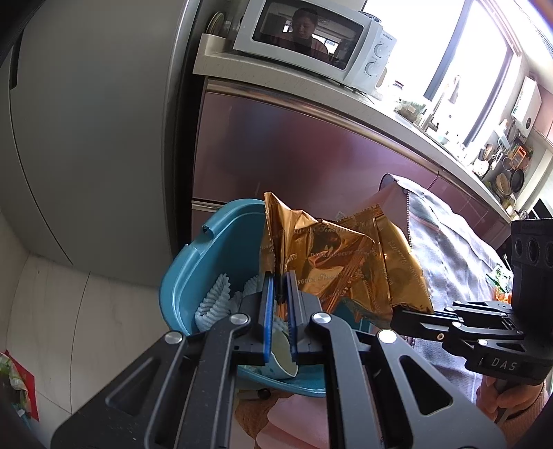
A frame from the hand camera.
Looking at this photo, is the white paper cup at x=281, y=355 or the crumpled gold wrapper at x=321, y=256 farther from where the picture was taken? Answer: The white paper cup.
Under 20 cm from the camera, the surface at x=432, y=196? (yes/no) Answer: No.
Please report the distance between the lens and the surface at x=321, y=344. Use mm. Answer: Approximately 68 mm.
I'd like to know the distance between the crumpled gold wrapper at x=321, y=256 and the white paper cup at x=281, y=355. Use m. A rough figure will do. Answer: Approximately 0.15 m.
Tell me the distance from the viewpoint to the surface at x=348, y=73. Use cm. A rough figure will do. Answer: Approximately 48 cm.
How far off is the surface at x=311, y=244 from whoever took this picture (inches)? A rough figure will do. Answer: Approximately 5 in.
